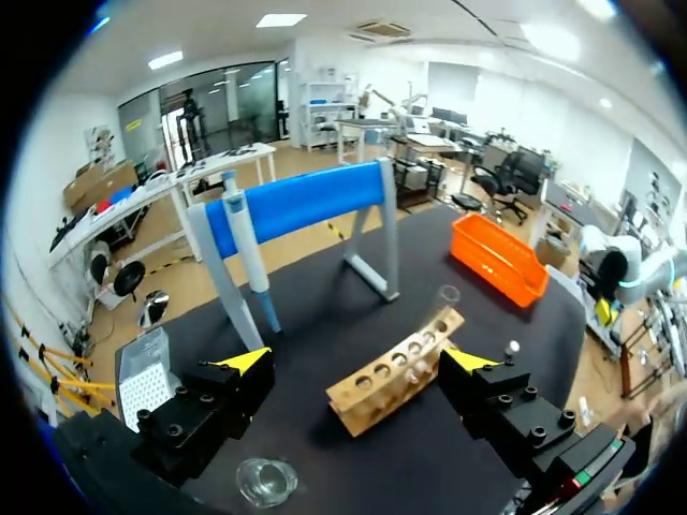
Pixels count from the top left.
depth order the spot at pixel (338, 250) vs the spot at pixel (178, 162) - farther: The spot at pixel (178, 162)
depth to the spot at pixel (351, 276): 52.1 centimeters
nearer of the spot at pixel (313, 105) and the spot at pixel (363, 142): The spot at pixel (363, 142)
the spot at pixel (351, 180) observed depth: 31.1 centimeters
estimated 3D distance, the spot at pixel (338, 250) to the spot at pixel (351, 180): 28.6 centimeters
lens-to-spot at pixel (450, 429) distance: 27.7 centimeters
